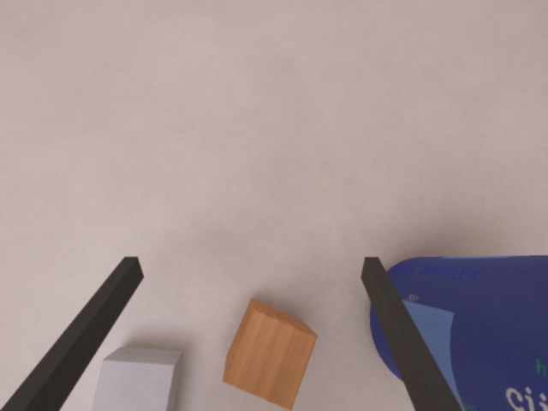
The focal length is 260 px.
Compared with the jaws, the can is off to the right.
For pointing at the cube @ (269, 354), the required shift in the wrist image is down.
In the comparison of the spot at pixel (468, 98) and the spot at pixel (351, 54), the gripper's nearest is the spot at pixel (351, 54).
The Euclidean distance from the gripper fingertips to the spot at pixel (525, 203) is 0.205 m.
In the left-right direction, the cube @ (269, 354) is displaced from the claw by 0.007 m to the right.
